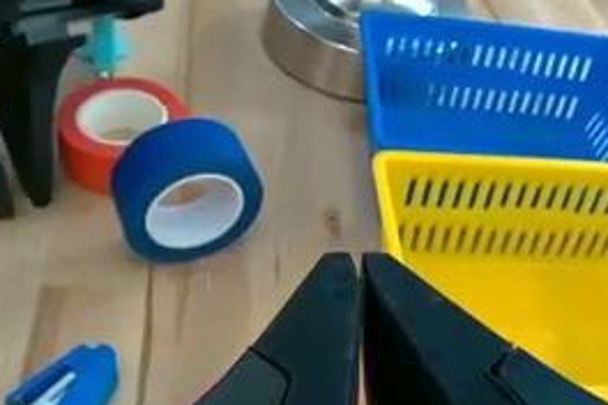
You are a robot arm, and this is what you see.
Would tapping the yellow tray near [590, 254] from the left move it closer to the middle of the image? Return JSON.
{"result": "no"}
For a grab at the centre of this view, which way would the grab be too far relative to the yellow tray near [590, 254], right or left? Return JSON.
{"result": "left"}
